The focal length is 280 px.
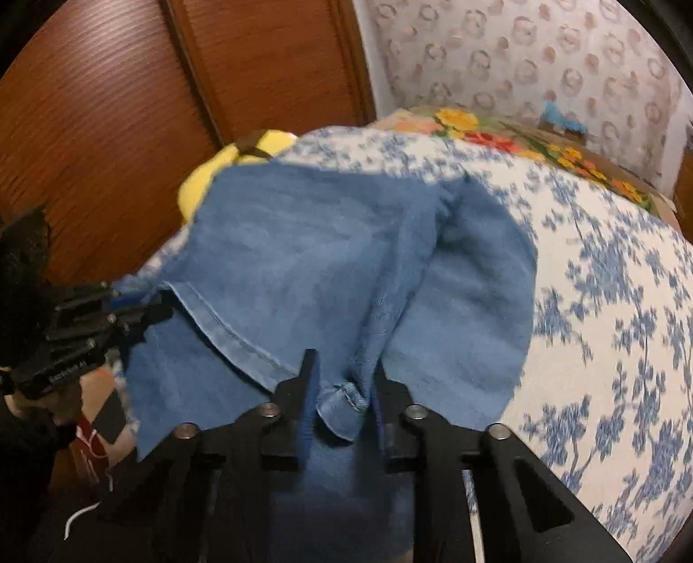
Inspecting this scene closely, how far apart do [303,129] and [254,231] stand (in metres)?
0.904

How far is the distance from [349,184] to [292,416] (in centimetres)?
16.3

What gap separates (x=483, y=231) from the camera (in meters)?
0.144

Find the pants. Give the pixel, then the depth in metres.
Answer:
(303, 258), 0.178 metres

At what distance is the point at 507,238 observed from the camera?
0.142 m

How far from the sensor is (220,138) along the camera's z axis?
69.8 cm

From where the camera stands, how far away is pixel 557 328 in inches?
5.54

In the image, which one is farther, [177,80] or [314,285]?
[177,80]

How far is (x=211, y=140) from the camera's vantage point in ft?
2.333

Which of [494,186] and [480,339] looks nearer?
[480,339]

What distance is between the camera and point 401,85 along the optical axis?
5.575 feet

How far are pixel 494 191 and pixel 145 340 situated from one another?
331 mm

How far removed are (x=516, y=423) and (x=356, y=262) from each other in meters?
0.132

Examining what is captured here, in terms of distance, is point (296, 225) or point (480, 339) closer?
point (480, 339)

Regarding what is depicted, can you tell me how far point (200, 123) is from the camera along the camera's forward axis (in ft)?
2.139

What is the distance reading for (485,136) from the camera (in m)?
0.909

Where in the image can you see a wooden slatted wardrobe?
(124, 101)

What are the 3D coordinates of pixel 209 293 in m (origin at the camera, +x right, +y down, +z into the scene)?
(-0.103, 0.009, 0.190)

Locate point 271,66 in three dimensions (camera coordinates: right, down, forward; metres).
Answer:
(-0.249, -0.727, 0.700)
